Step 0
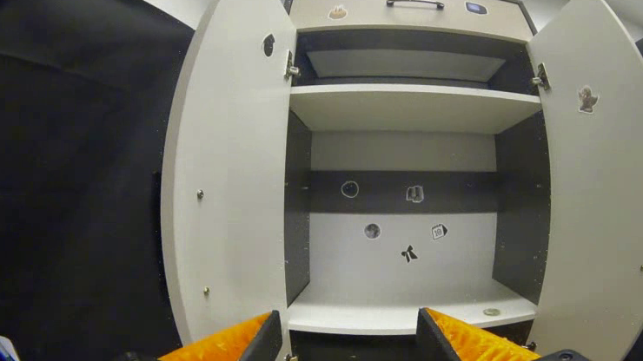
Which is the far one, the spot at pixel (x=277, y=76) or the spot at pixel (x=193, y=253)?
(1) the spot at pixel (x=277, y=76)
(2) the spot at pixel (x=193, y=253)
1

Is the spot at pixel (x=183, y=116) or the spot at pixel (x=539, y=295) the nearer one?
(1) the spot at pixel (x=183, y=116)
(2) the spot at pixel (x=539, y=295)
1

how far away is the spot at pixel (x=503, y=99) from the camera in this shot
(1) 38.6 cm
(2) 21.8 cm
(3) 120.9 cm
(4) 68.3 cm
1

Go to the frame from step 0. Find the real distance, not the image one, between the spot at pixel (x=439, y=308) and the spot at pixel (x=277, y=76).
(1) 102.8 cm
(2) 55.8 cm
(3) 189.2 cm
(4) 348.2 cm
2

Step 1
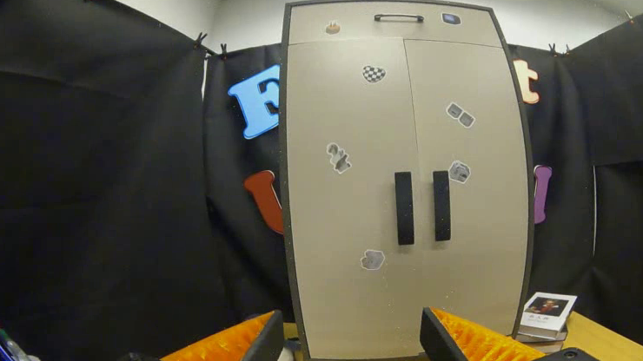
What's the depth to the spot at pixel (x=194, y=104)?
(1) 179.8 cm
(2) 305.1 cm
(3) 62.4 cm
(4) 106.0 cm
4

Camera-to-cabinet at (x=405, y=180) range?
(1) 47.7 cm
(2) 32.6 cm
1

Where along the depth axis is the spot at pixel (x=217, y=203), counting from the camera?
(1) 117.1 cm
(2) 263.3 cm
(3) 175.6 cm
1

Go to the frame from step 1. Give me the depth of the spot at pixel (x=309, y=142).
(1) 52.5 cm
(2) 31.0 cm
1

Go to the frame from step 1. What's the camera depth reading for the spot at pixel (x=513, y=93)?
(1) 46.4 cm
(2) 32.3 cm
1

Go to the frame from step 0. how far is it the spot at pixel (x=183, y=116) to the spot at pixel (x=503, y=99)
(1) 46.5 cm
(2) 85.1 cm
1

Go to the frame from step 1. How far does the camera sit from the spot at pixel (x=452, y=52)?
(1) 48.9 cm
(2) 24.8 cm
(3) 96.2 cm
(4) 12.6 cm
1

